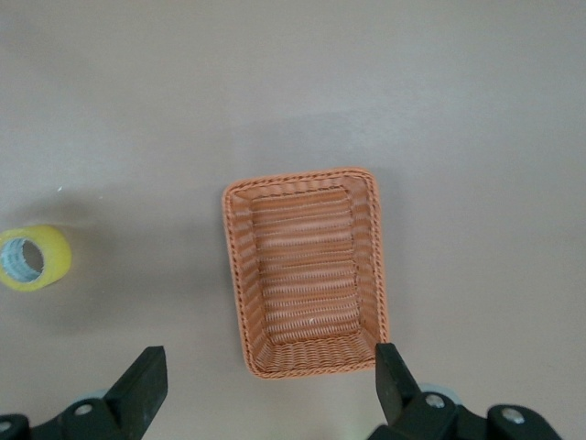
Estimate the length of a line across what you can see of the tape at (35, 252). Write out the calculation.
Real span ≈ 10.5 cm
Opposite edges: (35, 225), (35, 290)
Apparent span = 290 - 225 = 65 px
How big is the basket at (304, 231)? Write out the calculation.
Real span ≈ 31.3 cm
Opposite edges: (297, 174), (319, 373)
Apparent span = √((319 - 297)² + (373 - 174)²) = 200 px
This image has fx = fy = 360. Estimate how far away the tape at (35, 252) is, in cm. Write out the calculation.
Depth = focal length · real span / apparent span = 360 · 10.5 / 65 = 58.2 cm
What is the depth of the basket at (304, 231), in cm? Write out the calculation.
Depth = focal length · real span / apparent span = 360 · 31.3 / 200 = 56.3 cm
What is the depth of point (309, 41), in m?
0.548
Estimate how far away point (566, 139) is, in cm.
56.0
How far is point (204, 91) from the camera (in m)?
0.564
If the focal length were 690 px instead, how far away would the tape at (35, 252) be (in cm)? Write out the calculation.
Depth = focal length · real span / apparent span = 690 · 10.5 / 65 = 111.5 cm
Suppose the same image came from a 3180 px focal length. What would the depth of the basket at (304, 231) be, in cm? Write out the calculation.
Depth = focal length · real span / apparent span = 3180 · 31.3 / 200 = 497.7 cm
